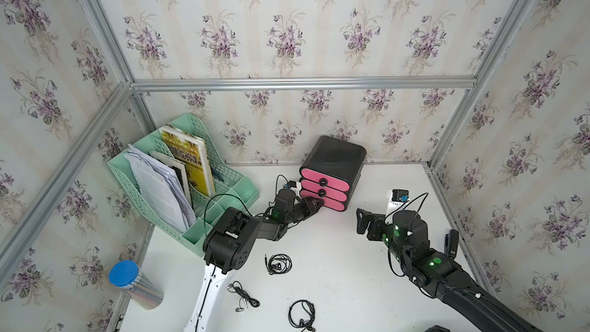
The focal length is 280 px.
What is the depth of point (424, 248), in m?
0.598
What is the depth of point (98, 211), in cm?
82.8
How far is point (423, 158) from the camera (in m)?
1.269
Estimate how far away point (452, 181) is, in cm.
115.9
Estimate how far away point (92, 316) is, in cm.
80.3
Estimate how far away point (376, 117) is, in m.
1.103
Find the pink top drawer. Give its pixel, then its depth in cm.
(343, 184), 94.5 cm
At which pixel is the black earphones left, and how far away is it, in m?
(235, 286), 0.879 m
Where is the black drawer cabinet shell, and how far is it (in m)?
(342, 161), 1.016 m
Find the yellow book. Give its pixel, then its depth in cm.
(191, 150), 94.0 cm
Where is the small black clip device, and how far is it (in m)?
(454, 235), 0.961 m
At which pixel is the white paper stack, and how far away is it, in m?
(164, 197), 0.874 m
